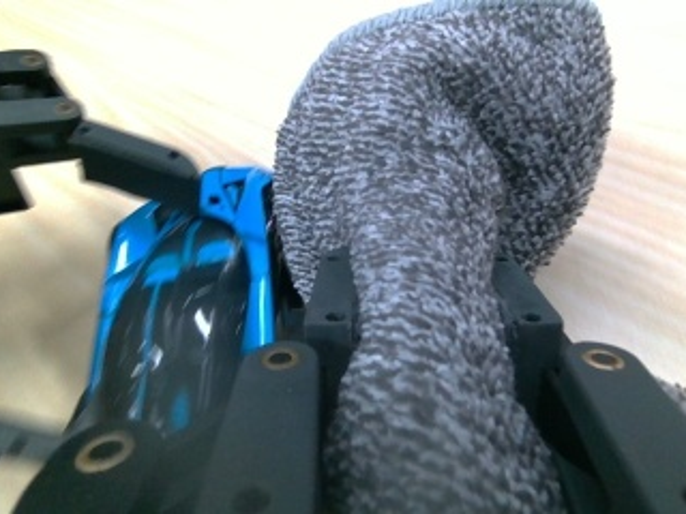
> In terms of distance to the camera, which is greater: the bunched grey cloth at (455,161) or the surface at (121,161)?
surface at (121,161)
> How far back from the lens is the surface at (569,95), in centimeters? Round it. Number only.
8
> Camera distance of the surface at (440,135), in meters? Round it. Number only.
0.08
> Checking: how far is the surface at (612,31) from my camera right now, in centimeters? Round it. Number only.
19
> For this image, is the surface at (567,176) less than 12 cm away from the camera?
Yes.
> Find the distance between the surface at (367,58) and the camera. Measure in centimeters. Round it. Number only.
9
